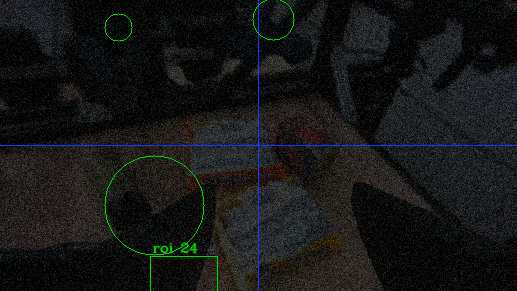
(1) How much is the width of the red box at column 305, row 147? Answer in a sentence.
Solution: That'd be about 3.7 inches.
